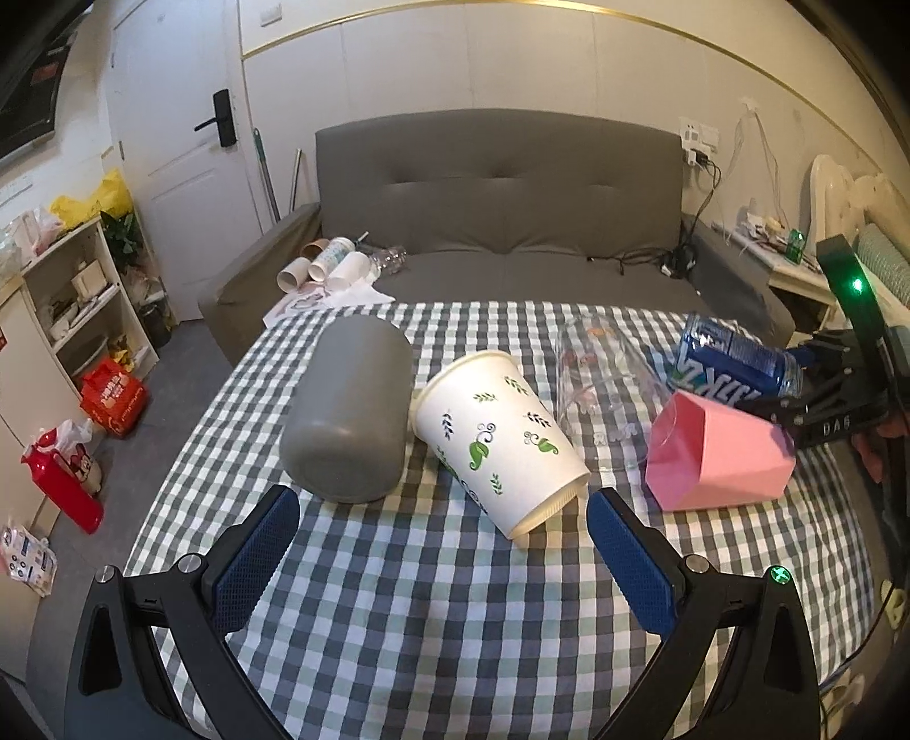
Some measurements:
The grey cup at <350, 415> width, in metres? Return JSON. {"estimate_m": 0.064}
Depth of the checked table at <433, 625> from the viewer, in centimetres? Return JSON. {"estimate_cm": 14.3}
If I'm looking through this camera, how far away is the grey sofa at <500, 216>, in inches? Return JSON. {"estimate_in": 36.3}
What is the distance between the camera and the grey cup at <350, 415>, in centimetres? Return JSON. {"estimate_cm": 16.7}
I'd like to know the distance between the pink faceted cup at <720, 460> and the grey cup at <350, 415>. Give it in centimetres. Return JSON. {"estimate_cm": 19.0}
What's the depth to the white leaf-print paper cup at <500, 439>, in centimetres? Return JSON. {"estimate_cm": 15.7}
